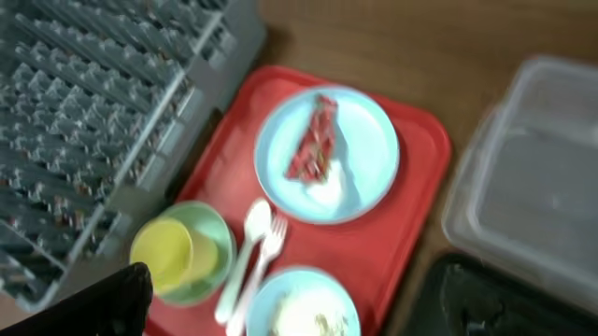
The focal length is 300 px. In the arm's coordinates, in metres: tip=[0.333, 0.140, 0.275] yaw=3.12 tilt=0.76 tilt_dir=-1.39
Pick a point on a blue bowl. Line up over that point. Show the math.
Blue bowl: at (298, 285)
Spot straight below the gripper: (341, 269)
Error right in the image ~ -0.049 m
Error up in the image ~ -0.018 m
Image right, in the arm's axes = (cos(yaw), sin(yaw)) = (cos(3.12), sin(3.12)) = (-1.000, 0.022)
Image up, in the arm's axes = (-sin(yaw), cos(yaw)) = (-0.022, -1.000)
Move = error right * image right + error up * image up = -0.049 * (-1.000, 0.022) + (-0.018) * (-0.022, -1.000) = (0.049, 0.017) m
New position = tip + move = (0.333, 0.140) + (0.049, 0.017) = (0.382, 0.157) m
Length of the move = sqrt(0.049**2 + 0.017**2) = 0.052 m
Lined up already (within 0.02 m)? 0.052 >= 0.02, so no
